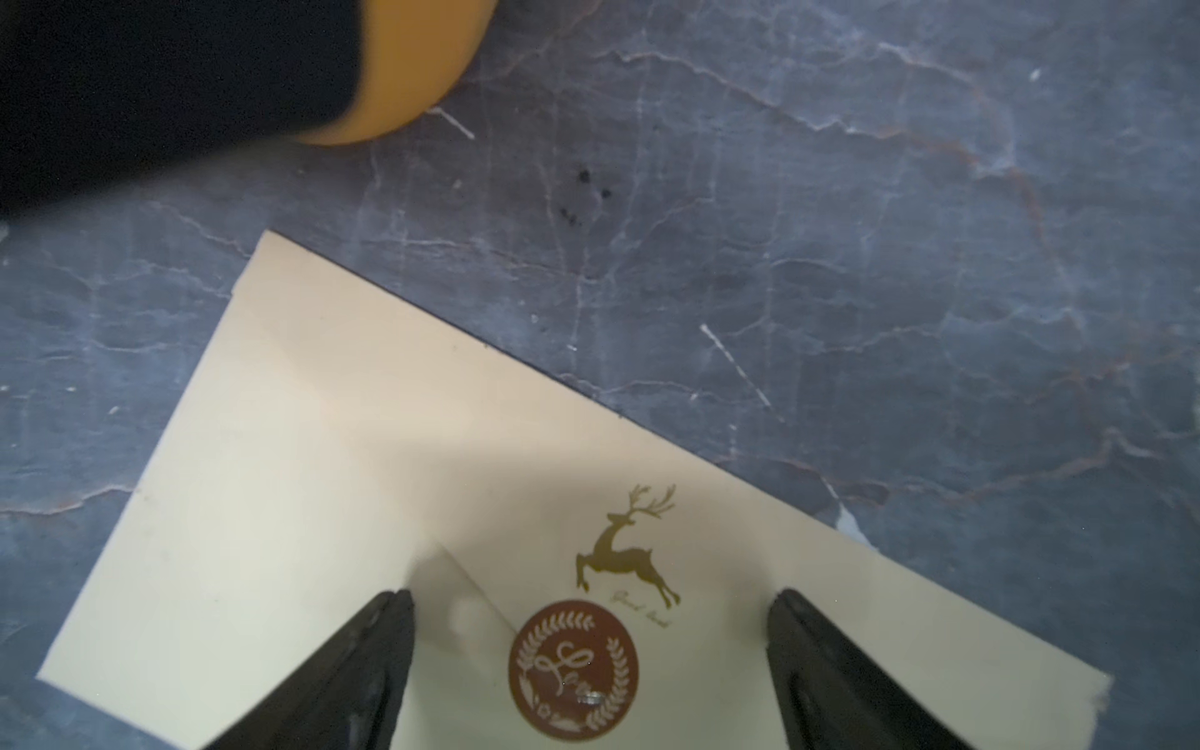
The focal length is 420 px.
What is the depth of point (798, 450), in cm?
9.9
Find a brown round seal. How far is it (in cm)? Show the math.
Location: (572, 660)
Edge pixels: (509, 670), (637, 670)
Apparent size = 637 - 509 = 128 px
True size ≈ 3.0 cm
Distance from the camera = focal length · true size / apparent size = 420 · 3.0 / 128 = 9.8 cm
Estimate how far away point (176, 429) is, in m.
0.101
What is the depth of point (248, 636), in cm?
9.9
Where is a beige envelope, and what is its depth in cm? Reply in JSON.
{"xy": [369, 457], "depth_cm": 10.0}
